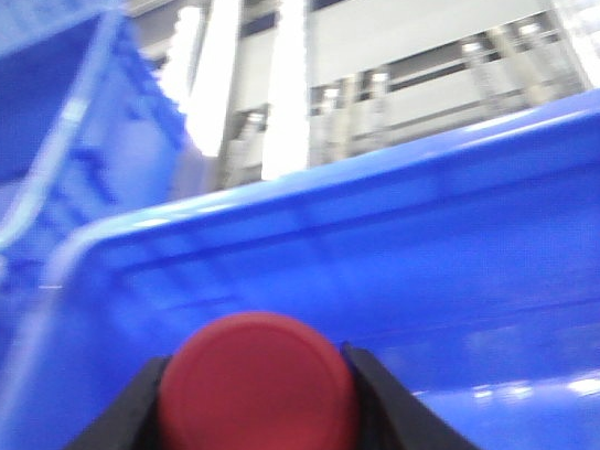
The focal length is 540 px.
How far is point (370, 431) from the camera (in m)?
0.09
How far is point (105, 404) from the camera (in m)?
0.32
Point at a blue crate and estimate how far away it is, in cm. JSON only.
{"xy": [445, 253], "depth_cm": 30.3}
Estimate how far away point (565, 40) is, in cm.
49.7
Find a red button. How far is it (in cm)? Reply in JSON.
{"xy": [258, 406], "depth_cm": 9.8}
